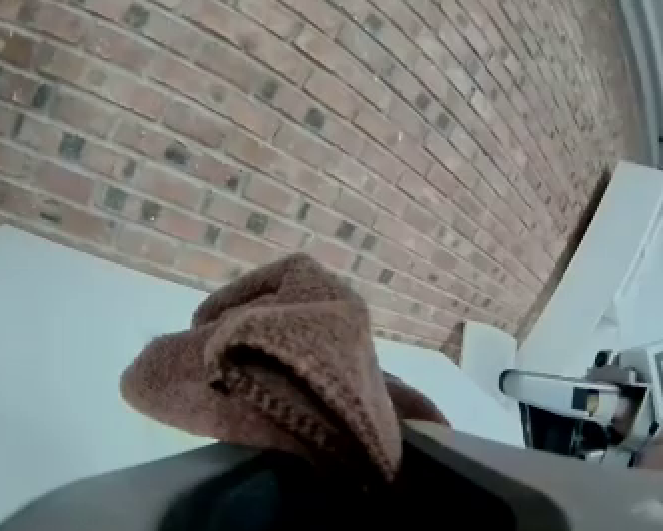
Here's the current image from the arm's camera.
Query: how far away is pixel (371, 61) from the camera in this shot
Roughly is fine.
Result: 22 inches.
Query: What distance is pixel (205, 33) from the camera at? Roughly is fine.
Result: 17 inches.
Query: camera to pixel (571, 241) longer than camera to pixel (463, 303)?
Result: Yes.
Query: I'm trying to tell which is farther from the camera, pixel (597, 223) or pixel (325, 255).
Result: Pixel (597, 223).
